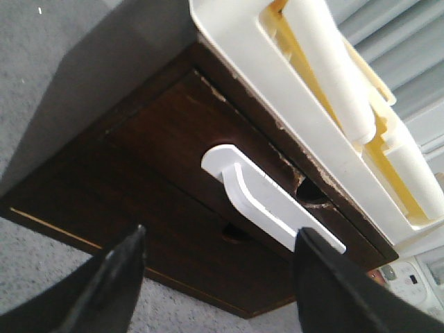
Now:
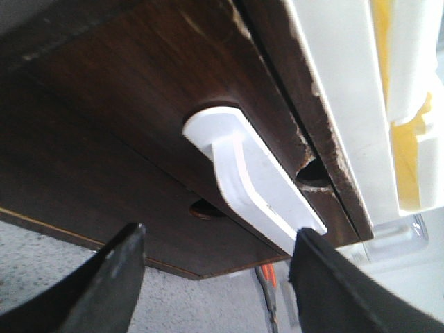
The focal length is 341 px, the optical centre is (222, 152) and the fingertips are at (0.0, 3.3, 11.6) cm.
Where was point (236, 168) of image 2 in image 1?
[237, 182]
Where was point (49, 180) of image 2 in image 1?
[120, 212]
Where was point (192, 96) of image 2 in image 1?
[202, 141]
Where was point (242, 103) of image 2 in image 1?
[235, 141]
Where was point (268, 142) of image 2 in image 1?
[263, 167]
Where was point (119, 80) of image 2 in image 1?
[158, 137]
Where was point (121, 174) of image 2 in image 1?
[167, 205]
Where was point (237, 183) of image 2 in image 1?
[239, 192]
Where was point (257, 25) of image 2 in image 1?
[228, 93]
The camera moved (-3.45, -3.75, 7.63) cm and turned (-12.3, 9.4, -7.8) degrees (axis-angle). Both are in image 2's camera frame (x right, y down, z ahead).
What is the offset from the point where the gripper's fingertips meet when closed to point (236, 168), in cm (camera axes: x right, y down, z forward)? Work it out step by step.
Match in image 1: (237, 182)
Lens distortion: small
Corrected for the turn = (237, 182) rotated by (12.3, -9.4, 7.8) degrees = (182, 106)
Parallax in y = 106 - 168 = -62 px
Pixels from centre = 106 - 152 = -46 px
Depth = (focal length * move down - pixels from centre * move ahead) / parallax = (341 * (-3.75) - (-46) * 7.63) / (-62) = (-1278.75 - (-350.98)) / (-62) = -927.77 / (-62) = 15.0 cm
Right of the camera = (x - centre x) * depth / focal length = (236 - 222) * 15.0 / 341 = 0.6 cm
Down from the camera = (y - centre y) * depth / focal length = (168 - 152) * 15.0 / 341 = 0.7 cm
From the fingertips = (right, down, depth) - fingertips = (0.6, 0.7, 15.0) - (0.0, 3.3, 11.6) = (0.6, -2.6, 3.4) cm
Would closing now pinch that exact spot? no
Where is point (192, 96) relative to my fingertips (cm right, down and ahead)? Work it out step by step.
Match in image 1: (202, 141)
Lens distortion: small
Corrected for the turn = (202, 141) rotated by (12.3, -9.4, 7.8) degrees = (150, 58)
Parallax in x = 150 - 192 = -42 px
Pixels from centre = 150 - 222 = -72 px
Depth = (focal length * move right - pixels from centre * move ahead) / parallax = (341 * (-3.45) - (-72) * 7.63) / (-42) = (-1176.45 - (-549.36)) / (-42) = -627.09 / (-42) = 14.9 cm
Right of the camera = (x - centre x) * depth / focal length = (192 - 222) * 14.9 / 341 = -1.3 cm
Down from the camera = (y - centre y) * depth / focal length = (96 - 152) * 14.9 / 341 = -2.4 cm
From the fingertips = (right, down, depth) - fingertips = (-1.3, -2.4, 14.9) - (0.0, 3.3, 11.6) = (-1.3, -5.7, 3.3) cm
Would closing now pinch that exact spot? no
